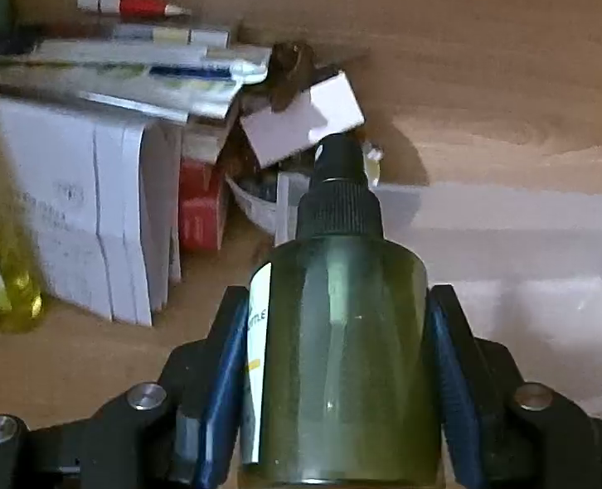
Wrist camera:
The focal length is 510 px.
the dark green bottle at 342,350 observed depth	9 cm
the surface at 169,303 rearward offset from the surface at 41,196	6 cm
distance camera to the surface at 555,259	32 cm
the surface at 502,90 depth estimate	36 cm
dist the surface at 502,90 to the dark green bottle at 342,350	33 cm
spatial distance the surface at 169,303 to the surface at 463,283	19 cm
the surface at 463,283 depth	33 cm
